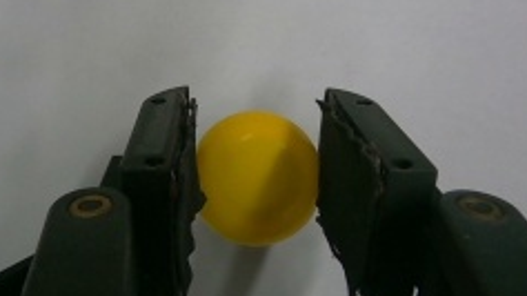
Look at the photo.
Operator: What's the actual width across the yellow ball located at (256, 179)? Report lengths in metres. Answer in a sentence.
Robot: To grasp the yellow ball located at (256, 179), the gripper must open about 0.022 metres.
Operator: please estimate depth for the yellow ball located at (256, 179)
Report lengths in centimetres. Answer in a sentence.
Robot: From the viewpoint of this photo, the yellow ball located at (256, 179) is 9.0 centimetres away.
